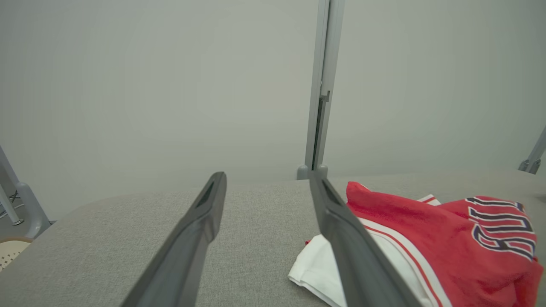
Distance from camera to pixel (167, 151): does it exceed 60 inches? No
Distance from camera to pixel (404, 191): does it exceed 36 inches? No
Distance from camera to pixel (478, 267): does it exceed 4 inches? Yes
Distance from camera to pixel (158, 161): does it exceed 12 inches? Yes
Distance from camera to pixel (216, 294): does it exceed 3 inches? Yes
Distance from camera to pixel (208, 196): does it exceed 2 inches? Yes
